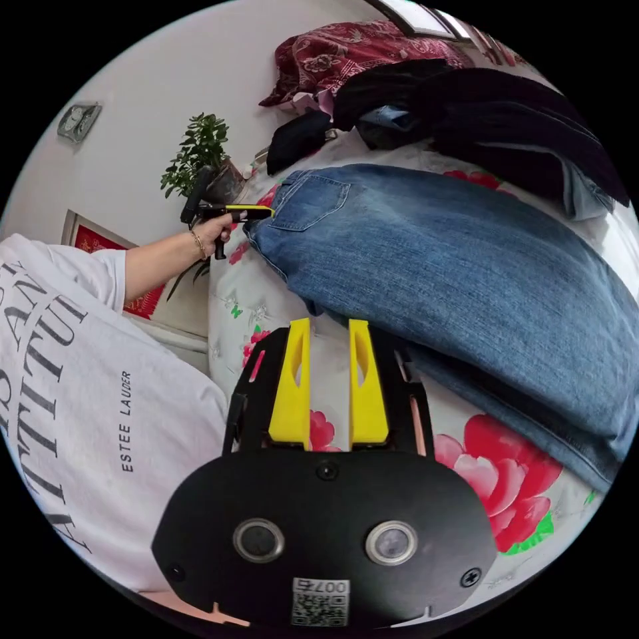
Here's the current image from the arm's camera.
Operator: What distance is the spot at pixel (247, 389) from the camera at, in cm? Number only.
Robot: 7.6
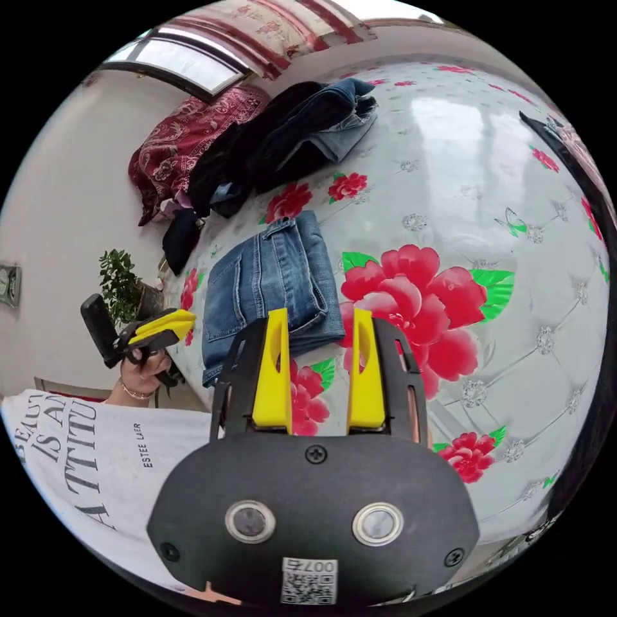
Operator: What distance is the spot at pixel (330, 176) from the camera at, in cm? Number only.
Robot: 30.6
